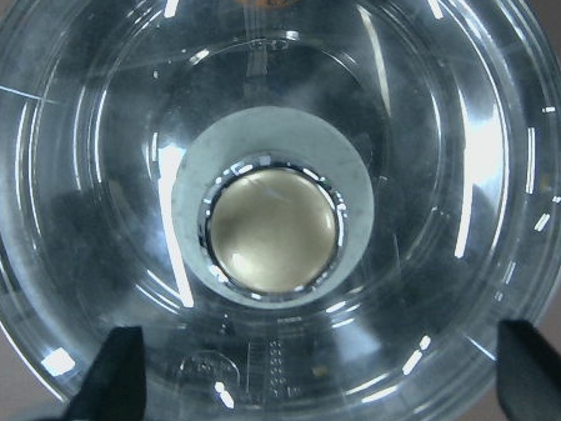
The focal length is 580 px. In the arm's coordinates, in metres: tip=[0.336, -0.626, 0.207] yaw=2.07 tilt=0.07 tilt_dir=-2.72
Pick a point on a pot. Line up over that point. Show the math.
Pot: at (266, 125)
Going straight down, the gripper lands at: (311, 308)
Offset right in the picture ≈ -0.012 m
Offset up in the picture ≈ 0.057 m
Picture right, in the arm's axes = (cos(yaw), sin(yaw)) = (cos(2.07), sin(2.07)) = (-0.479, 0.878)
Picture up, in the arm's axes = (-sin(yaw), cos(yaw)) = (-0.878, -0.479)
Move = offset right · picture right + offset up · picture up = -0.012 · (-0.479, 0.878) + 0.057 · (-0.878, -0.479) = (-0.044, -0.038) m
New position = tip + move = (0.336, -0.626) + (-0.044, -0.038) = (0.292, -0.664) m
Distance to move = √((-0.044)² + (-0.038)²) = 0.058 m
Already lined up (within 0.02 m)? 0.058 ≥ 0.02, so no
